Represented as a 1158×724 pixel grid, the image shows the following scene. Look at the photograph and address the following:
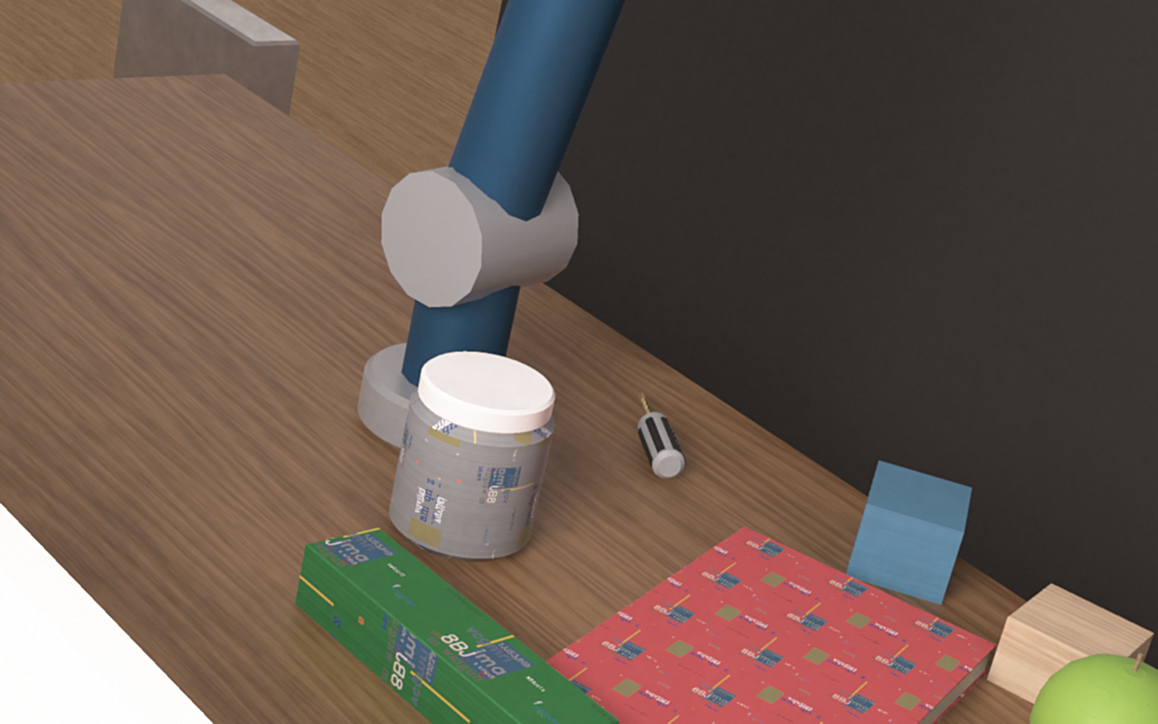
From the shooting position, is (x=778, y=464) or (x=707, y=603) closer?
(x=707, y=603)

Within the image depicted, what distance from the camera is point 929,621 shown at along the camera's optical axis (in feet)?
4.04

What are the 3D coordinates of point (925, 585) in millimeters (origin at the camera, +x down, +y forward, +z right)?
(134, 1290, 208)

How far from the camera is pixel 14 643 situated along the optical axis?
735mm

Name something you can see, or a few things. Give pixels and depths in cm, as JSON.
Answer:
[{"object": "screwdriver", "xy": [659, 442], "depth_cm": 136.7}, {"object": "block", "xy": [1058, 640], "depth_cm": 119.1}]

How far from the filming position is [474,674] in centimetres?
104.7

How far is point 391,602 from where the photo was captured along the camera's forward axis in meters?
1.09

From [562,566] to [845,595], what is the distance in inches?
6.46

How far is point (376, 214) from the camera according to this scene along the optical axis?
1.69 meters

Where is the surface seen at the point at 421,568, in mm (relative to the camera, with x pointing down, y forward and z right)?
(109, 1128, -83)

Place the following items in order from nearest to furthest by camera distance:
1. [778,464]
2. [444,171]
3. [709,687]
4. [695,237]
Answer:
[709,687] → [444,171] → [778,464] → [695,237]

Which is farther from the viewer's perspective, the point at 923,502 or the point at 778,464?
the point at 778,464

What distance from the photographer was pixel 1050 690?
111.1 centimetres

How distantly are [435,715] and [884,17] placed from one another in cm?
88.5

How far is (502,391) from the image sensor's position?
47.42 inches

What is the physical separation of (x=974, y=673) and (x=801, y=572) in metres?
0.12

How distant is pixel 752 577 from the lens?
4.054ft

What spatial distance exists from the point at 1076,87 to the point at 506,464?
2.141ft
